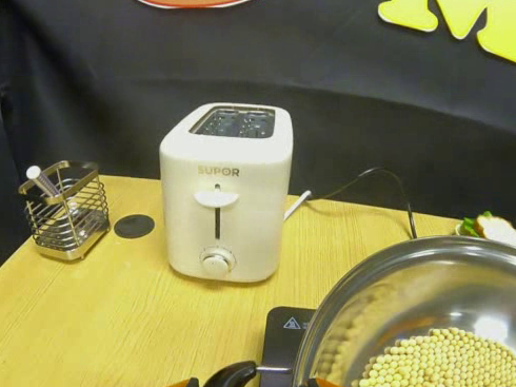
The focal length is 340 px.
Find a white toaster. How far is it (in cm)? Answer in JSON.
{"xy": [225, 153], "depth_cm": 25.3}
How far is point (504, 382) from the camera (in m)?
0.18
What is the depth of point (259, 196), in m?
0.27
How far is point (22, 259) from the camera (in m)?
0.32
